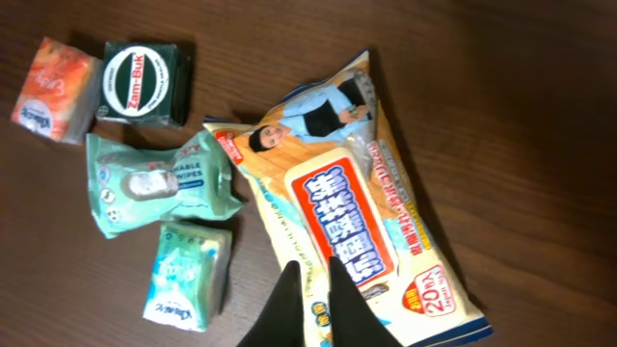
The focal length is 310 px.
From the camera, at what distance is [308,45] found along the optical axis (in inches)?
10.13

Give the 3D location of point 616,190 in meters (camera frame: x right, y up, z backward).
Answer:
(0.232, -0.014, -0.232)

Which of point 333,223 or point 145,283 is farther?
point 145,283

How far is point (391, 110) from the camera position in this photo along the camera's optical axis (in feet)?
0.817

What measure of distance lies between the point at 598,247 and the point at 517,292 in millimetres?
68

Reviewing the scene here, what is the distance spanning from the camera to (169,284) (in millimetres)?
226

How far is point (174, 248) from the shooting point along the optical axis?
22.6 cm

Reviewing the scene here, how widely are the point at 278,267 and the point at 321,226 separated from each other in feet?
0.232

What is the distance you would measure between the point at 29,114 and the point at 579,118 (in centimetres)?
42.8

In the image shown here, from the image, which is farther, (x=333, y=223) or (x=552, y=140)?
(x=552, y=140)

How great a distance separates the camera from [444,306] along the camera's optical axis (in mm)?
210

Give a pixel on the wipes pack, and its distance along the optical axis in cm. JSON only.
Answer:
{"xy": [357, 207], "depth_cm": 20.5}

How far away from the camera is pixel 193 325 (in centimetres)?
22.6

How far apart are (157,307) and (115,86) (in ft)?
0.571

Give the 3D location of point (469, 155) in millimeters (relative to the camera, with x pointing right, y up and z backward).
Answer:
(128, 13, -242)

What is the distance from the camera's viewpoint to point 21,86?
28.0cm

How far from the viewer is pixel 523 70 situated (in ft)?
0.791
